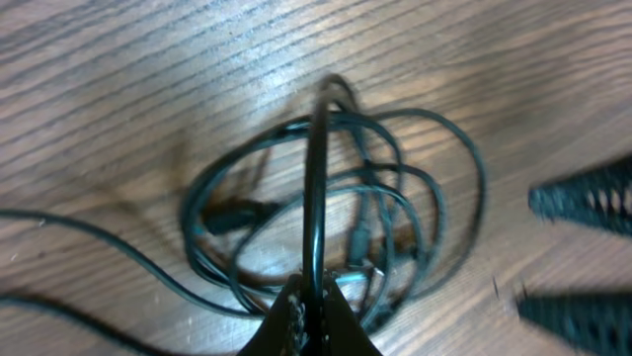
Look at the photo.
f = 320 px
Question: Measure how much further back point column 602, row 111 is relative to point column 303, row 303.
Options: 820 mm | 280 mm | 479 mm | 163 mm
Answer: 163 mm

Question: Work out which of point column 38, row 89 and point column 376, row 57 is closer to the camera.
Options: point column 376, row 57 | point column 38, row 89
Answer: point column 38, row 89

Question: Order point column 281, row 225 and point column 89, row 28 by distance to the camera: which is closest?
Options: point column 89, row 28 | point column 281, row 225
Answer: point column 89, row 28

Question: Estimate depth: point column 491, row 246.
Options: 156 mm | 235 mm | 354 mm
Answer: 235 mm

